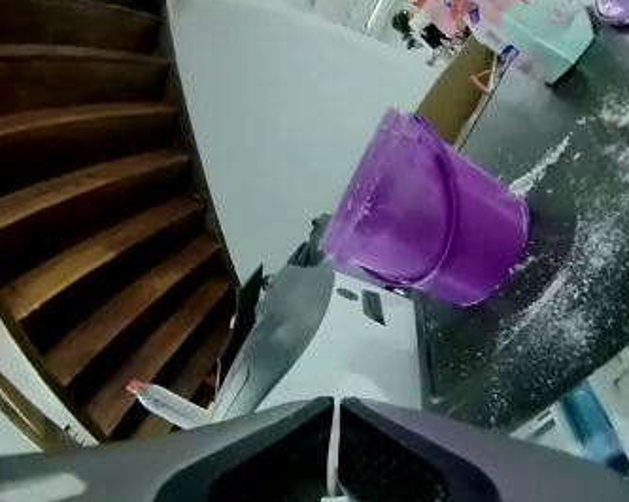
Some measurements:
the point at (333, 387) vs the point at (170, 331) farther	point at (170, 331)
measured depth of the point at (121, 299) (centimetres)	114
distance camera to the point at (282, 25) (centimetres)	125
